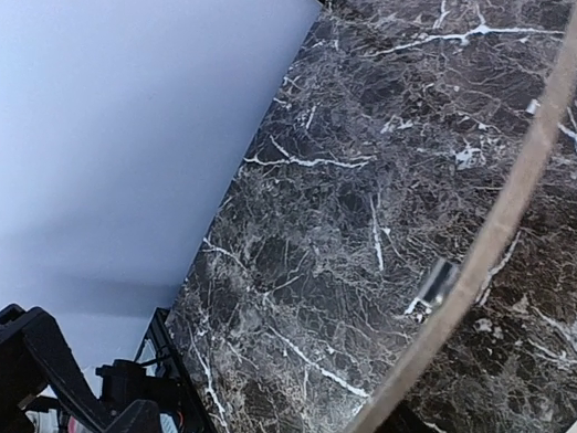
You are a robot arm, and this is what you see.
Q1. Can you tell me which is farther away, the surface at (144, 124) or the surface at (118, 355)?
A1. surface at (118, 355)

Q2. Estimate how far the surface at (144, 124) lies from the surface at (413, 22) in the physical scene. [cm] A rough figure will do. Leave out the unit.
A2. 45

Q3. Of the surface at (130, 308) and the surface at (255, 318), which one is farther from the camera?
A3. surface at (130, 308)

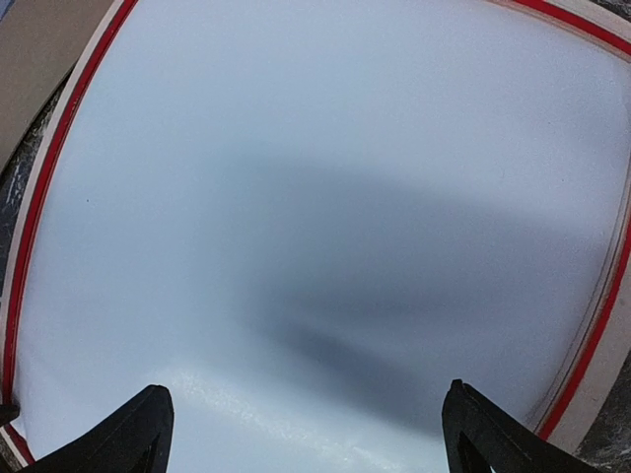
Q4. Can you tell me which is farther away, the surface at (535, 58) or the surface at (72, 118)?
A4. surface at (72, 118)

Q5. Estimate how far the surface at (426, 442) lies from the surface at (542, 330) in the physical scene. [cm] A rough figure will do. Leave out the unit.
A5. 6

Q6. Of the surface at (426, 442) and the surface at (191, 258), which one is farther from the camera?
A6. surface at (191, 258)

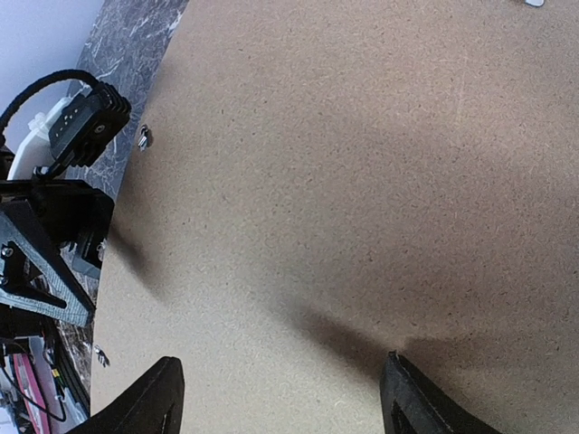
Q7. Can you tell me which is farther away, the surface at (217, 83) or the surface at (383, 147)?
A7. surface at (217, 83)

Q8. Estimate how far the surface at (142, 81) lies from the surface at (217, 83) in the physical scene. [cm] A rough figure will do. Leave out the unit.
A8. 15

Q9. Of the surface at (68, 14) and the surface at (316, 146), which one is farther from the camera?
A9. surface at (68, 14)

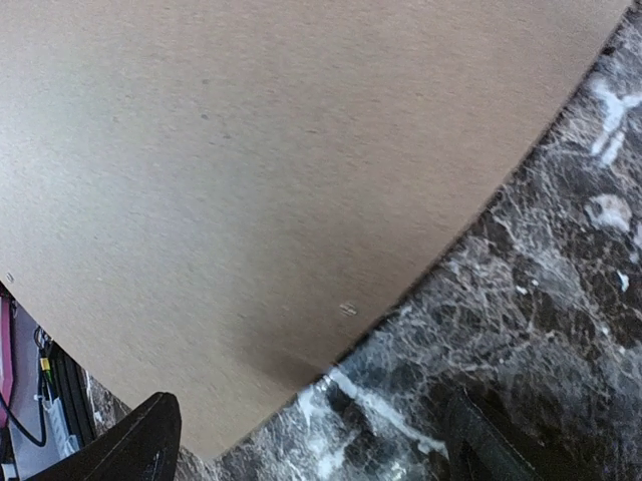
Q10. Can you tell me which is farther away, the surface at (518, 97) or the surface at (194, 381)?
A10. surface at (194, 381)

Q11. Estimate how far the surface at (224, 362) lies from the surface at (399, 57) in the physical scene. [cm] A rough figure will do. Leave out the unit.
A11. 13

